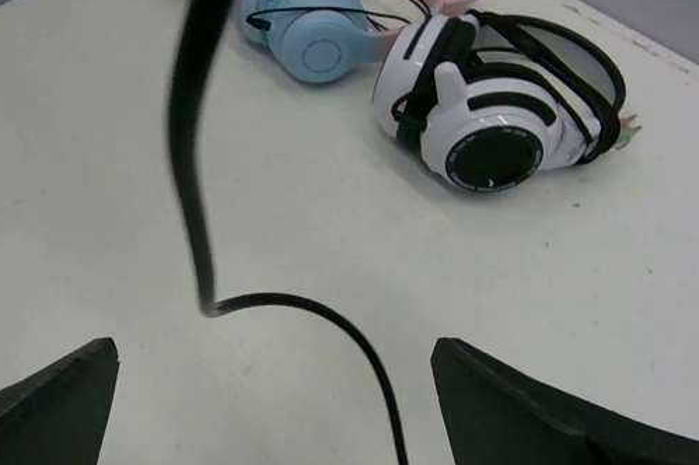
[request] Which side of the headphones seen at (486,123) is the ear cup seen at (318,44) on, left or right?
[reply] Left.
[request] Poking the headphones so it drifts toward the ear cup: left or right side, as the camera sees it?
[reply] Right.
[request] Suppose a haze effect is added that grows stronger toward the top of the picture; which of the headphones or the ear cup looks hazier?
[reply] The ear cup.
